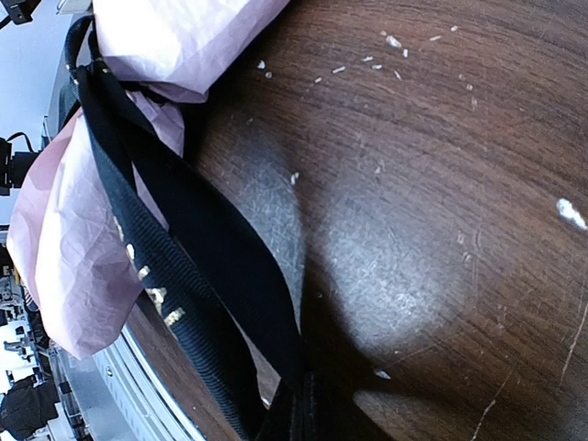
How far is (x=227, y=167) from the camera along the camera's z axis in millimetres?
113

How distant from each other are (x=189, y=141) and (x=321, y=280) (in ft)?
0.277

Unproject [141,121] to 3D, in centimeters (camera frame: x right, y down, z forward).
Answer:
(-4.8, -3.0, 8.4)

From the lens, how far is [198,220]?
86mm

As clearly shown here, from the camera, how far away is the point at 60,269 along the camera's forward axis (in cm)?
10.1

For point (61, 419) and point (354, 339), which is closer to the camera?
point (354, 339)

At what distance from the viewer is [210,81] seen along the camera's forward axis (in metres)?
0.092

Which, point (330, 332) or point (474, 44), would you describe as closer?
point (474, 44)

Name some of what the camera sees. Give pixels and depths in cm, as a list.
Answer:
- black ribbon [193, 266]: 7.3 cm

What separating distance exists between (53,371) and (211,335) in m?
0.845

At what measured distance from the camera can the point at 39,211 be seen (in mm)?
109

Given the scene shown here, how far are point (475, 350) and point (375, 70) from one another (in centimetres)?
7.8

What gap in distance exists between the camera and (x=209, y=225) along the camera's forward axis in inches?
3.42

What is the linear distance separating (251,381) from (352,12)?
0.114 m

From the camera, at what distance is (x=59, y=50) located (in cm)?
44.6

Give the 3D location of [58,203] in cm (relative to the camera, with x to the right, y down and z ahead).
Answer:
(-9.0, -0.6, 9.2)

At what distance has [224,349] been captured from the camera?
76 mm
